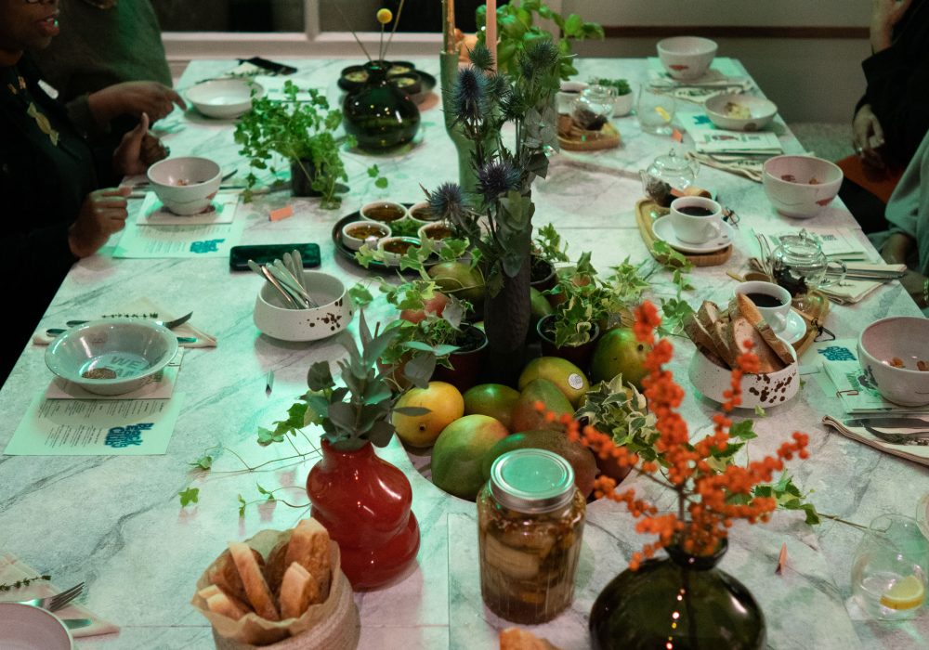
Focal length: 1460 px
line length the speckled white bowl seen at (305, 318) to the large white bowl seen at (112, 354): 0.25 m
the speckled white bowl seen at (305, 318) or the clear glass jar seen at (529, 535) farther away: the speckled white bowl
the large white bowl seen at (112, 354) camera distance: 1.86 m
the clear glass jar seen at (529, 535) to the red glass vase seen at (364, 514) straight line: 0.18 m
nearer of the red glass vase seen at (364, 514) and the folded napkin seen at (142, 313): the red glass vase
the paper placemat seen at (146, 392) distance from lens: 1.82 m
